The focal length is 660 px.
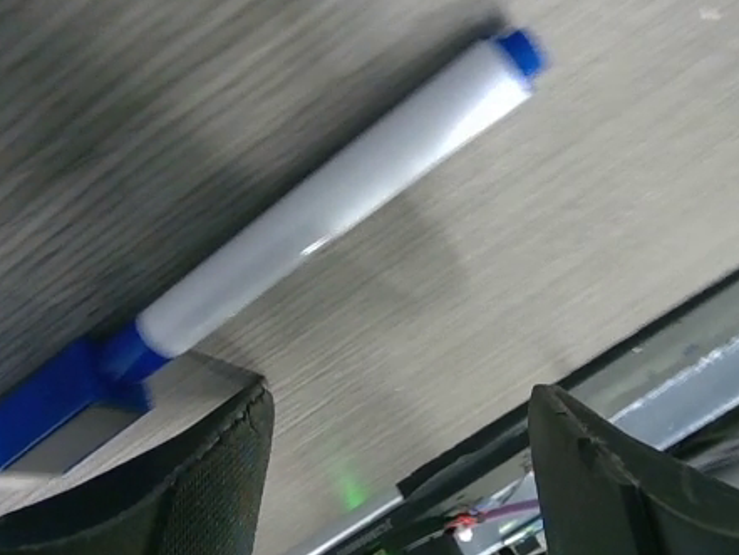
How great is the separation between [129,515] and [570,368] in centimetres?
22.5

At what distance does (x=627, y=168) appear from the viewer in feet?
0.483

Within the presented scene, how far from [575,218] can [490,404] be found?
4.72 inches

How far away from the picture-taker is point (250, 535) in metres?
0.128

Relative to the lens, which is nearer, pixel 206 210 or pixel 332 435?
pixel 206 210

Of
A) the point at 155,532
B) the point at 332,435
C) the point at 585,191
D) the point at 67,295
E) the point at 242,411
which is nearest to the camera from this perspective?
the point at 155,532

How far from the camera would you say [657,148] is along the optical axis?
146 millimetres

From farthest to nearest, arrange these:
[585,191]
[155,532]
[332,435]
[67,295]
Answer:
[332,435] > [585,191] > [67,295] > [155,532]

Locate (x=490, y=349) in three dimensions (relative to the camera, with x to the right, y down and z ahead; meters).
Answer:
(0.038, 0.023, 0.203)

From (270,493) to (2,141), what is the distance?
0.550 ft

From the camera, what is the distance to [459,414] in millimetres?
248

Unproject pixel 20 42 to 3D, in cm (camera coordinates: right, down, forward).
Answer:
(-3.4, -2.3, 6.7)

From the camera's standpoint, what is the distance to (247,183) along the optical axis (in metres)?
0.097

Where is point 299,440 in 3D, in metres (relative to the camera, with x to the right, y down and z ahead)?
(-0.020, 0.047, 0.190)

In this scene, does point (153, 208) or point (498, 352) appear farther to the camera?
point (498, 352)

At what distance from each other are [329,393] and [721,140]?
0.386ft

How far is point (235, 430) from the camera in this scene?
0.383ft

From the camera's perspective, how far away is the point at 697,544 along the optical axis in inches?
2.42

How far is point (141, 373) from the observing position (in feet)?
0.359

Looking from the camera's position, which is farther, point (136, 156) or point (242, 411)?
point (242, 411)

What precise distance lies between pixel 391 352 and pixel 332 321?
32 millimetres

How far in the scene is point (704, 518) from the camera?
67 millimetres
